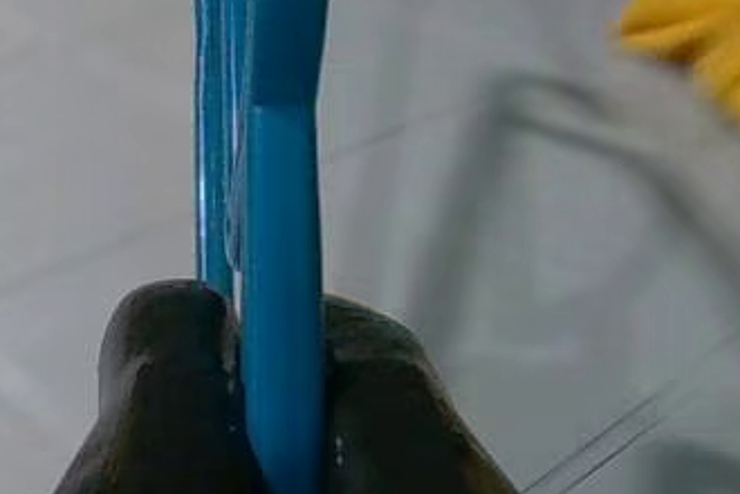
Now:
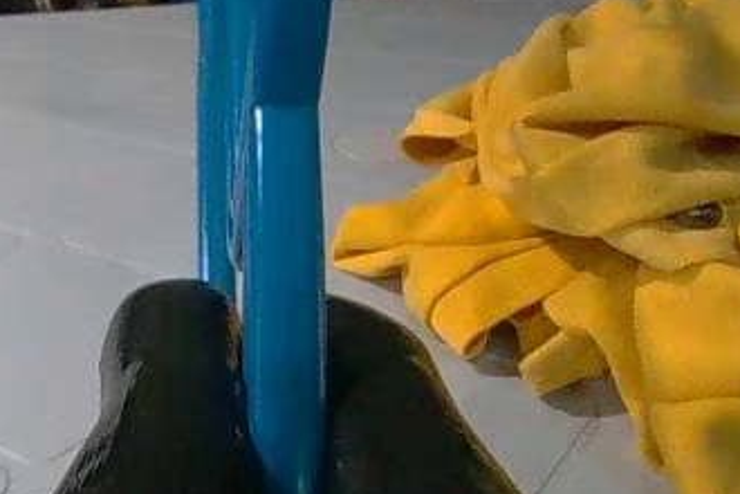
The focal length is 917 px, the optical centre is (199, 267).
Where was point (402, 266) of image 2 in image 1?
[696, 44]
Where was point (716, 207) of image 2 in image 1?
out of view
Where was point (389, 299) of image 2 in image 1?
[669, 82]
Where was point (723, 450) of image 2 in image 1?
out of view
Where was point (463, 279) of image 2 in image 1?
out of view
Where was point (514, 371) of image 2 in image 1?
out of view
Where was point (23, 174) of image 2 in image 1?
out of view
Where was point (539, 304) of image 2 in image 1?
out of view
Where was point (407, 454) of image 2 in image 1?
on the gripper
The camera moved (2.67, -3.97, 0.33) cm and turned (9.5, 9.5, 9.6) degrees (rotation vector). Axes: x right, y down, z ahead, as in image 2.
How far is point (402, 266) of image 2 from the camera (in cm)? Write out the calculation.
In image 1: (696, 44)
Lens distortion: small
With the camera's turn undone = (696, 44) rotated by (-9.5, -9.5, -9.6) degrees = (476, 150)
Disparity in y = 150 - 266 = -116 px
Pixels from centre = 150 - 267 = -117 px
Depth = (focal length · move down - pixels from centre · move ahead) / disparity = (917 · (-3.97) - (-117) · 0.33) / (-116) = (-3640.49 - (-38.61)) / (-116) = -3601.88 / (-116) = 31.1 cm
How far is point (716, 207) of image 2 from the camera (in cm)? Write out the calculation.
In image 1: out of view, so can't triangulate
Depth ≈ 22.6 cm
